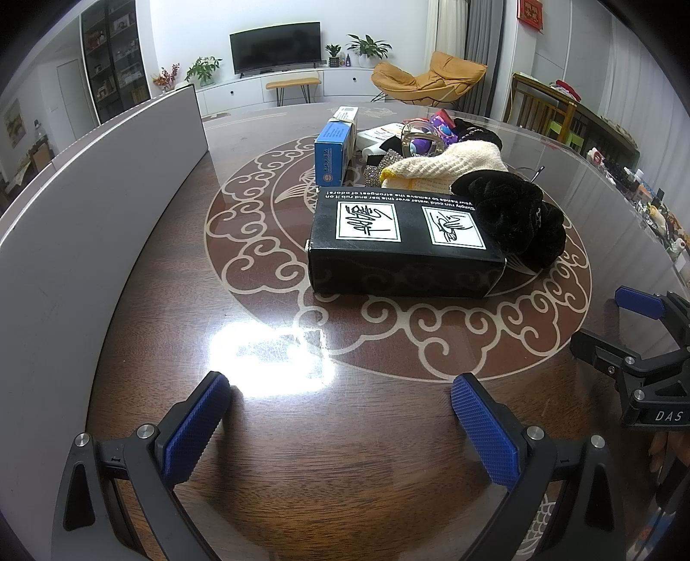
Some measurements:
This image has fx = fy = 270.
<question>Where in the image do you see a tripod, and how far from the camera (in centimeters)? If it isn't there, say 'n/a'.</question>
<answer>n/a</answer>
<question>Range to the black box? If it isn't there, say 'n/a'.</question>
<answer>11.7cm</answer>
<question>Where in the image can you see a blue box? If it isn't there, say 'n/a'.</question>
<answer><332, 151></answer>
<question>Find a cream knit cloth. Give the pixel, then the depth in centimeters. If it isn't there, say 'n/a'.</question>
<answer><449, 166>, 14.4cm</answer>
